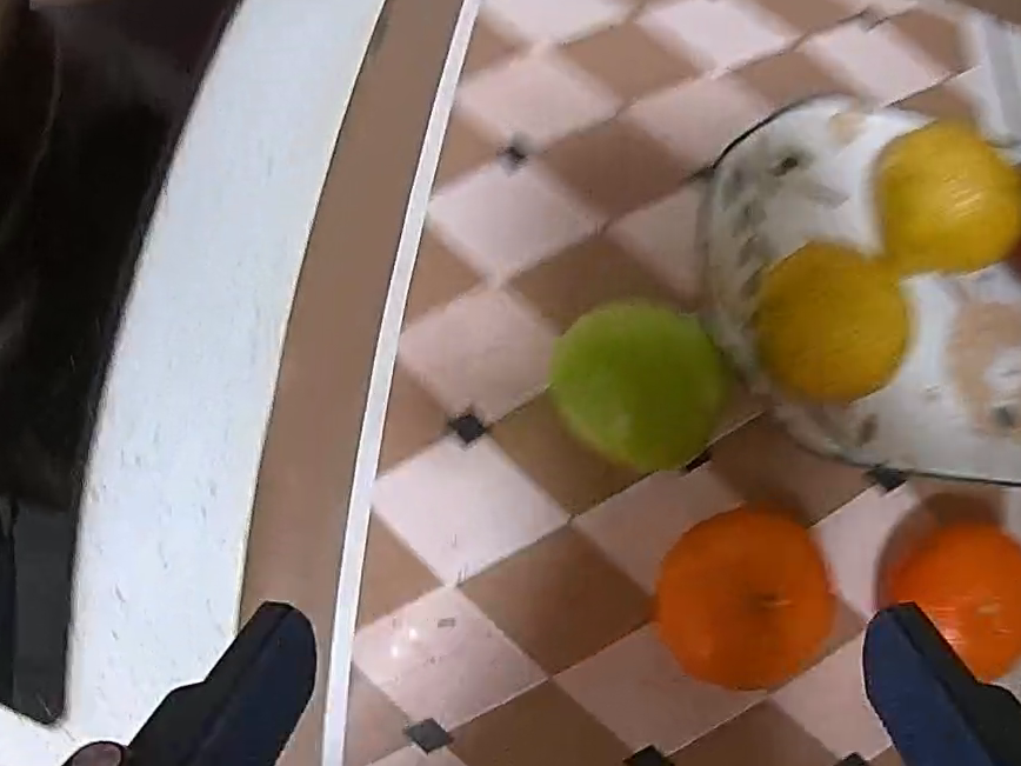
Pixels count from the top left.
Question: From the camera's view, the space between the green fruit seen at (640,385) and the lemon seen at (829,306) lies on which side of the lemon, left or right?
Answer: left

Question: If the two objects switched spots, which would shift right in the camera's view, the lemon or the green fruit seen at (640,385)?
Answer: the green fruit

